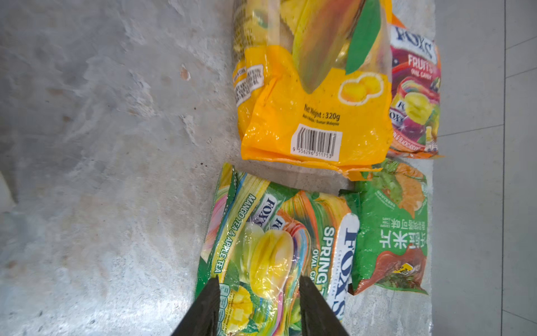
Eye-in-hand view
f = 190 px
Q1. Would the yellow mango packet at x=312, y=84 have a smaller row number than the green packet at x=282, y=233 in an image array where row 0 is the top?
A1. Yes.

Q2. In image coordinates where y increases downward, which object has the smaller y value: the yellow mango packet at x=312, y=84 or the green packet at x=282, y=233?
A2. The yellow mango packet.

